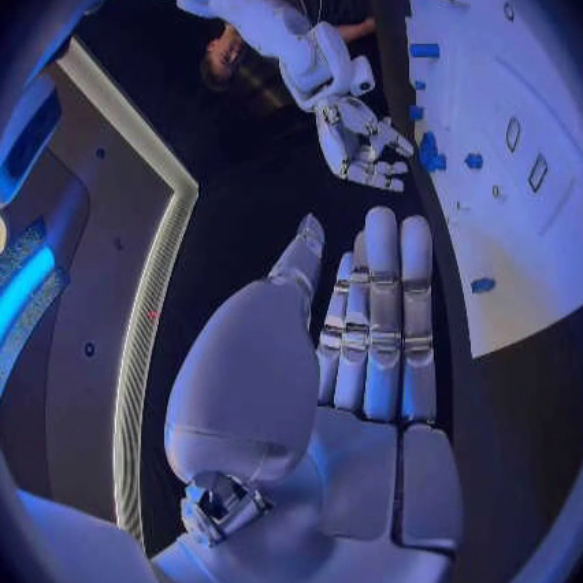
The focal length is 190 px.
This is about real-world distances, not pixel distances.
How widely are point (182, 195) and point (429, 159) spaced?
6.756ft

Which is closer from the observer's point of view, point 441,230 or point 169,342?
point 441,230

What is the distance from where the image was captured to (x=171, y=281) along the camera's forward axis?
140.8cm

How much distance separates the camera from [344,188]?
0.82 metres

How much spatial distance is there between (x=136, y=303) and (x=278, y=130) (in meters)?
1.46

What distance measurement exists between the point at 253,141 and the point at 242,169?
211mm

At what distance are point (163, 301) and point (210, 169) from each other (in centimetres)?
112.8

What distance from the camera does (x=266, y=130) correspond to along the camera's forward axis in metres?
1.22

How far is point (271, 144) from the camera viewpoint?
4.272ft

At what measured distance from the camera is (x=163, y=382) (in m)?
1.05

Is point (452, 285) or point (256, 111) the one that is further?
point (256, 111)

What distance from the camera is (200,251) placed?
1314 millimetres

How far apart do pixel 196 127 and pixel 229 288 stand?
1.30 meters

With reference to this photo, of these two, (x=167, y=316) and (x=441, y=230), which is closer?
(x=441, y=230)

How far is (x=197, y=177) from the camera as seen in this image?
1767mm

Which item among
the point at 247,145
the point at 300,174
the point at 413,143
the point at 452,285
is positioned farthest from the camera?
the point at 247,145

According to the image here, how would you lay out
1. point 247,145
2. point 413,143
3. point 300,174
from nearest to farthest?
point 413,143 → point 300,174 → point 247,145

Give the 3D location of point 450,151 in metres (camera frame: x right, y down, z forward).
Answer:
(0.220, -0.161, 0.172)

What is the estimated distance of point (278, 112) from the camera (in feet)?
3.61

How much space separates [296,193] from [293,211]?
11.6 centimetres

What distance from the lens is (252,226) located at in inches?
43.27

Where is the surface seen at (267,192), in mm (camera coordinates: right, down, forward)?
(-159, -518, 1144)

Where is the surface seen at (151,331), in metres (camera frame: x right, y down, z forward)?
(-1.079, 0.239, 1.181)
